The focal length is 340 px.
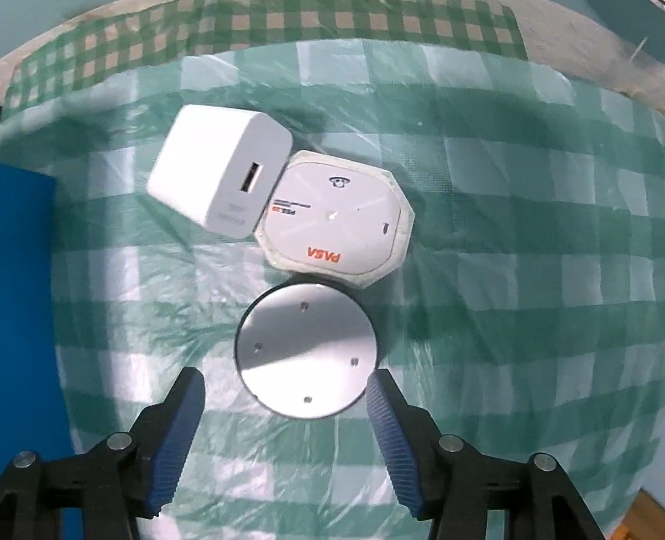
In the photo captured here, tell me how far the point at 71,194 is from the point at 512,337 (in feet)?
0.870

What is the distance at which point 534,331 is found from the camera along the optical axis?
0.162 meters

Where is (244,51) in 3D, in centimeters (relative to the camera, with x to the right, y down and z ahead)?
(-4.4, -12.2, 15.6)

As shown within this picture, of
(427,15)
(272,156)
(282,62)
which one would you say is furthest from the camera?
(427,15)

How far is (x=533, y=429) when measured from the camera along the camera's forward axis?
0.164m

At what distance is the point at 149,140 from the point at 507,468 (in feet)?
0.687

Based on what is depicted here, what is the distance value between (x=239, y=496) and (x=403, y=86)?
0.813ft

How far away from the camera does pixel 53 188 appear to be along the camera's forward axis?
0.512 ft

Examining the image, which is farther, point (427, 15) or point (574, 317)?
point (427, 15)

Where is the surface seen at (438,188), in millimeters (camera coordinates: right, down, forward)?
(53, -40, 161)

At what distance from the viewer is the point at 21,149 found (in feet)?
0.502

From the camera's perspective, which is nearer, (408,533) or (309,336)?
(309,336)

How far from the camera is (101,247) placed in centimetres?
15.9

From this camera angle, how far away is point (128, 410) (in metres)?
0.162

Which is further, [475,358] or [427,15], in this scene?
[427,15]

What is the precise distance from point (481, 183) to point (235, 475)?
0.208 m

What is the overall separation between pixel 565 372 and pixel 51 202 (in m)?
0.331

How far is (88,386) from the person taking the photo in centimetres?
16.1

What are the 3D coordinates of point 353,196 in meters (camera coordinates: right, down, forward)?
(0.009, -0.031, 0.140)

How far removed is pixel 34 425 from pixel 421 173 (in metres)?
0.261

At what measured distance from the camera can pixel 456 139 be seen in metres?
0.159

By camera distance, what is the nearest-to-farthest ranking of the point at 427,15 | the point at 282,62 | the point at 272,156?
the point at 272,156 → the point at 282,62 → the point at 427,15

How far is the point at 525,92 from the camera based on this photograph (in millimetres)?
156
